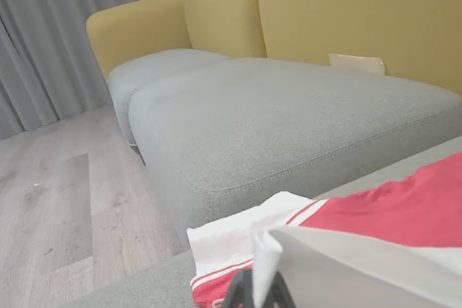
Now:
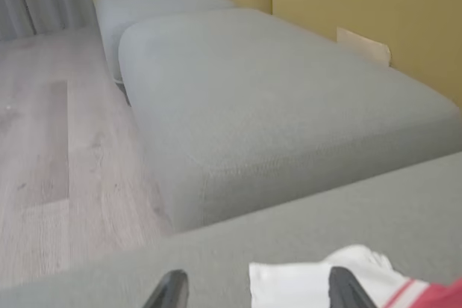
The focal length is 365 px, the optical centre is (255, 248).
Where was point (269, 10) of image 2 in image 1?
[263, 54]
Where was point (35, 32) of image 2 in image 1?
[58, 118]
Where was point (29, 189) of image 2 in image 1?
[55, 253]
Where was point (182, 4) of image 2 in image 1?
[183, 65]
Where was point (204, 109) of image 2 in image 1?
[205, 140]
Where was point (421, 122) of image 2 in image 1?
[425, 114]
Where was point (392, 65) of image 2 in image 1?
[387, 73]
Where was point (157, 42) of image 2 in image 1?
[160, 97]
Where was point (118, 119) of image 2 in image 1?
[135, 178]
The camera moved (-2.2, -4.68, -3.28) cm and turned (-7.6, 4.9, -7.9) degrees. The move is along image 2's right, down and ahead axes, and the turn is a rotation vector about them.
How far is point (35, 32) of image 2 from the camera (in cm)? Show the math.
In image 1: (58, 118)
Lens distortion: too large to triangulate
Depth ≈ 289.3 cm
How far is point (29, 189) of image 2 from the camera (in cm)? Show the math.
In image 1: (55, 253)
Lens distortion: small
Corrected for the turn = (55, 253) rotated by (7.6, -4.9, 7.9) degrees = (14, 172)
Disparity in y = 172 − 189 = -17 px
Pixels from centre = 172 − 248 = -76 px
Depth = (focal length × move down − pixels from centre × move ahead) ÷ disparity = (365 × (-4.68) − (-76) × (-3.28)) ÷ (-17) = (-1708.2 − 249.28) ÷ (-17) = -1957.48 ÷ (-17) = 115.1 cm
